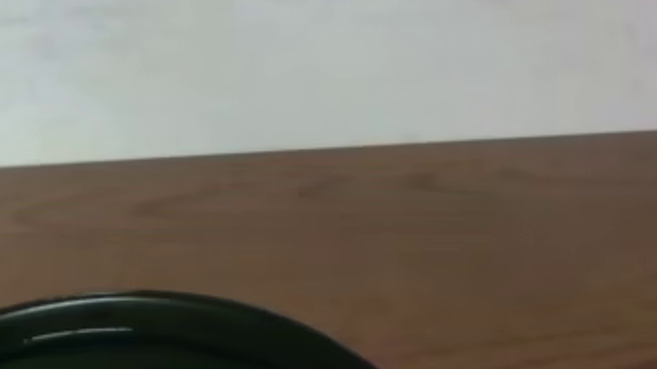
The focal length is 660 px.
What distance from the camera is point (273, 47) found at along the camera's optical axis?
0.572 metres

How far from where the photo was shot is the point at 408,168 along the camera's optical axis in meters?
0.581

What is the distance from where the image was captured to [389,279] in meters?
0.433

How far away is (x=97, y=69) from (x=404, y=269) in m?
0.325

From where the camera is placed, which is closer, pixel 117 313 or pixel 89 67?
pixel 117 313

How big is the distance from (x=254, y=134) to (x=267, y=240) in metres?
0.156

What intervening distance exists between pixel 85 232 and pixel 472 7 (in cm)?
36.5

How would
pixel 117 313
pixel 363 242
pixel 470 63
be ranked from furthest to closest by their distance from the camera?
1. pixel 470 63
2. pixel 363 242
3. pixel 117 313

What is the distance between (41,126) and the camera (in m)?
0.584

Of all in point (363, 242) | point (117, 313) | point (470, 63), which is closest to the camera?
point (117, 313)

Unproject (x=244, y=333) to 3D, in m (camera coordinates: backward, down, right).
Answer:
(-0.357, 0.083, -0.047)

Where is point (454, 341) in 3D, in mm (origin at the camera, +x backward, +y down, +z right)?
(-377, 89, 70)

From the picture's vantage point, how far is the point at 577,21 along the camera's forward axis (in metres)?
0.588

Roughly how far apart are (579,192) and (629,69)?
0.143 metres

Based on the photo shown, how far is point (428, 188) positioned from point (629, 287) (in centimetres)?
17.0

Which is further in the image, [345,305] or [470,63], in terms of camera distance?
[470,63]

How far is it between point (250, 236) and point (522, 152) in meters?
0.265

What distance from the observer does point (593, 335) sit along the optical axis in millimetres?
382

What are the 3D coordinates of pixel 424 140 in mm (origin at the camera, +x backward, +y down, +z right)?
(-622, -39, 84)

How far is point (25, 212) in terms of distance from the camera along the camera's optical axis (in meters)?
0.519

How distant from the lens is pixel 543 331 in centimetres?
38.5

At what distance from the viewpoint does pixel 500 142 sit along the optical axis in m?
0.625
